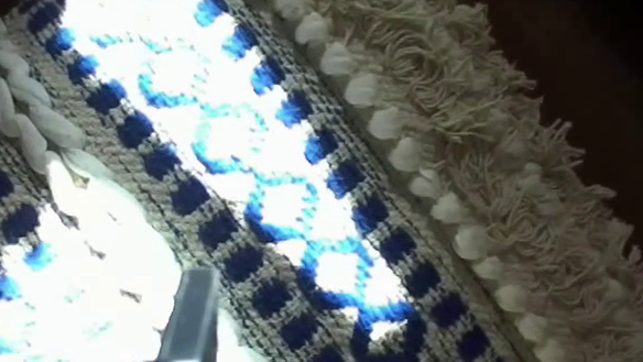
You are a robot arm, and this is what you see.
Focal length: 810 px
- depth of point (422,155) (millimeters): 417
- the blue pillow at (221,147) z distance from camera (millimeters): 403
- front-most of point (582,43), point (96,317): point (96,317)
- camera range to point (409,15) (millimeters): 425
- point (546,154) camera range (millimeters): 459
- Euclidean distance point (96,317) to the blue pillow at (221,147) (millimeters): 104
